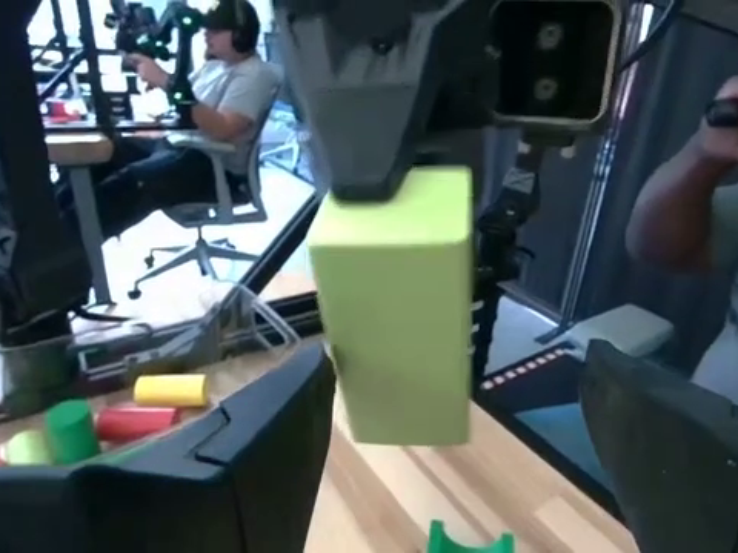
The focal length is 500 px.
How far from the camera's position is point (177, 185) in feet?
7.164

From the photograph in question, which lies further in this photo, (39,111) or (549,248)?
(549,248)

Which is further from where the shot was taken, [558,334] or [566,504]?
[558,334]

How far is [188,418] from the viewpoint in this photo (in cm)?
47.7

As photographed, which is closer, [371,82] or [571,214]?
[371,82]

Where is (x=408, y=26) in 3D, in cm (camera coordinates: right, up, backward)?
(1.1, 6.8, -13.6)

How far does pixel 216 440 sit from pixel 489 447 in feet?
1.435

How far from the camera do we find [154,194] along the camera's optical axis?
2149mm

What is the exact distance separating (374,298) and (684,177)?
48.4 cm

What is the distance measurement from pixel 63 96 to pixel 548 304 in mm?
2021

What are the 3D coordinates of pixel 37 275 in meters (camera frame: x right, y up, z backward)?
(-0.278, 0.001, -0.441)

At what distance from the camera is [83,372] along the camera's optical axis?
508mm

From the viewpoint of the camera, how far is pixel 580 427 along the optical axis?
0.733 metres

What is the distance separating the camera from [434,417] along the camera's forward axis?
0.114 metres

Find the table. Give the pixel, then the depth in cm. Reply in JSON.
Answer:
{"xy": [546, 504], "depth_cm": 40.1}

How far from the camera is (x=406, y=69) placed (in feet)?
0.407

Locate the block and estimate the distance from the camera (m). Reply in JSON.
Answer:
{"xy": [397, 300], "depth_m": 0.097}

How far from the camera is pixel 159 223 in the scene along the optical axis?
8.677 feet

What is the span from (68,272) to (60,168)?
1.221m
